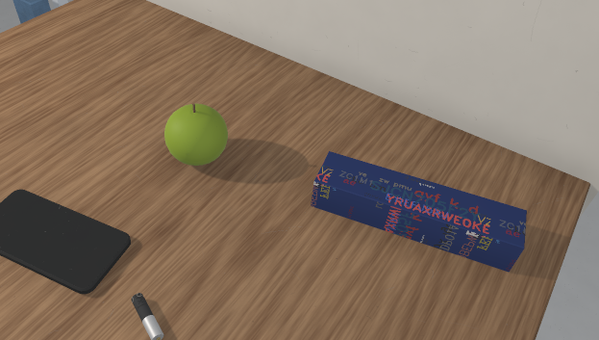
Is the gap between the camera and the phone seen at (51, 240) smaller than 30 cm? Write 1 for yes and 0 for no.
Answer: 0
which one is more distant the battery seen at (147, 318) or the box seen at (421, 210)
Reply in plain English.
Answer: For the battery seen at (147, 318) versus the box seen at (421, 210), the deeper object is the box.
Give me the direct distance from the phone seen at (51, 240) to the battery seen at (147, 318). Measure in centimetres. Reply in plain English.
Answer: Measured point to point, the phone seen at (51, 240) and the battery seen at (147, 318) are 13 cm apart.
